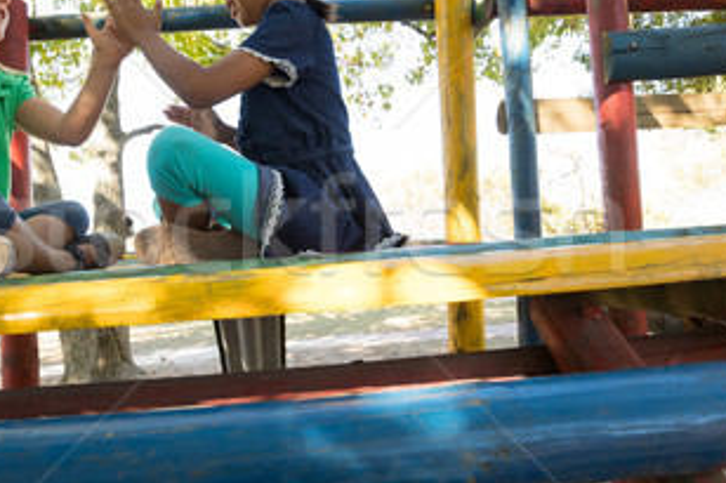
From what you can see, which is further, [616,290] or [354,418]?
[616,290]

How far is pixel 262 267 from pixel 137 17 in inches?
32.0

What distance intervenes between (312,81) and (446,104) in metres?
0.63

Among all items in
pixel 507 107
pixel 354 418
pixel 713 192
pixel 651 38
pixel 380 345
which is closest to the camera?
pixel 354 418

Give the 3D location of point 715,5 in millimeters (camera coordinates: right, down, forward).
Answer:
(1077, -731, 2246)

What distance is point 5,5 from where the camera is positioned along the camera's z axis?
60.8 inches

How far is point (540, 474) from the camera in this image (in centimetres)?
80

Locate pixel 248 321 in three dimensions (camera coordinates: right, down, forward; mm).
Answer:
(-316, 217, 1865)

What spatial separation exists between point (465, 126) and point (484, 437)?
1.42 m

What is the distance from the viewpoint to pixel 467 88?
2097 mm

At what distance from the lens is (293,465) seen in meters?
0.78

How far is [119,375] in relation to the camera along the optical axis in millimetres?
5386

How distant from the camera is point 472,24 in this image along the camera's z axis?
2120mm

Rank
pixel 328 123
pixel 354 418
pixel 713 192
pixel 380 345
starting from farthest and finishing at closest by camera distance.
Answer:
pixel 713 192 → pixel 380 345 → pixel 328 123 → pixel 354 418

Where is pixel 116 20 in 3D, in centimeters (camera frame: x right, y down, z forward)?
(-52, -47, 141)

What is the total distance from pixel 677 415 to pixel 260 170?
2.77 feet

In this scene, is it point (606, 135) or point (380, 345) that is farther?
point (380, 345)

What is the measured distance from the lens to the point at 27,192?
2101 mm

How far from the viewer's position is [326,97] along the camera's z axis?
5.31 feet

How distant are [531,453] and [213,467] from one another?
0.36 meters

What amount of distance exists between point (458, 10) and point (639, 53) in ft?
2.72

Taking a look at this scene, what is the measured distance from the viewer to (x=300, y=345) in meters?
6.82

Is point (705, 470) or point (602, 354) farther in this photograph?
point (602, 354)
